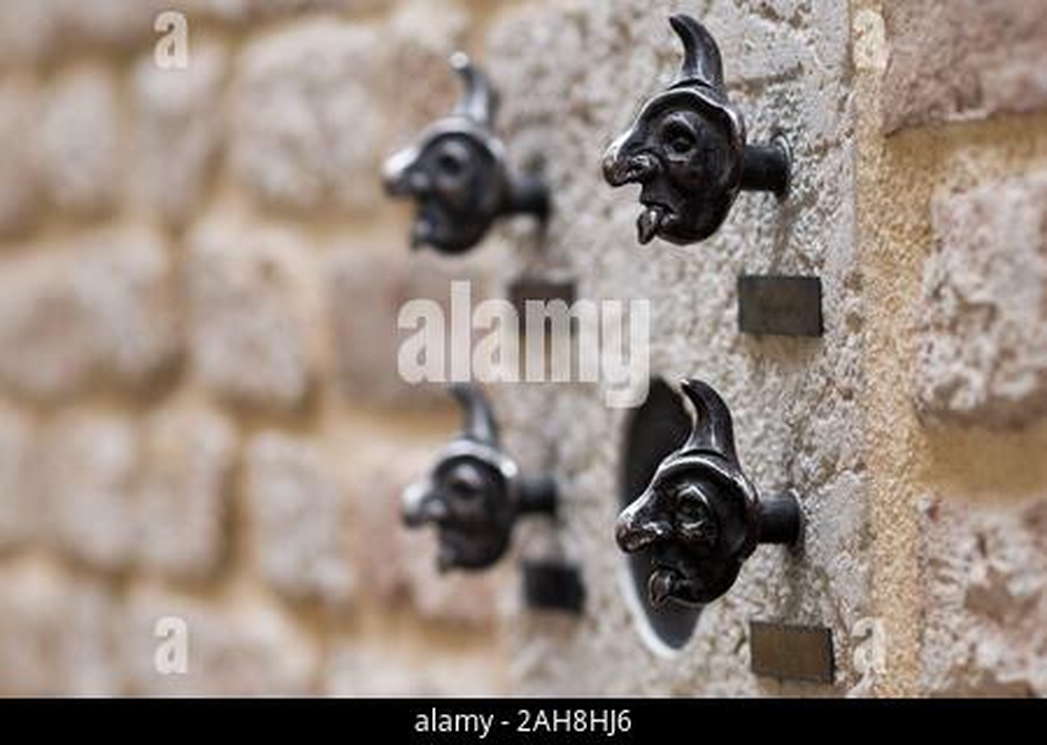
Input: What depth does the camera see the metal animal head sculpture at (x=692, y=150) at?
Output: 1.146 m
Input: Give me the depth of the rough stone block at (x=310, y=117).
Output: 1.564 m
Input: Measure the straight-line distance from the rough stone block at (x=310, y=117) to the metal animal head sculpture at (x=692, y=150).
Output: 0.450 m
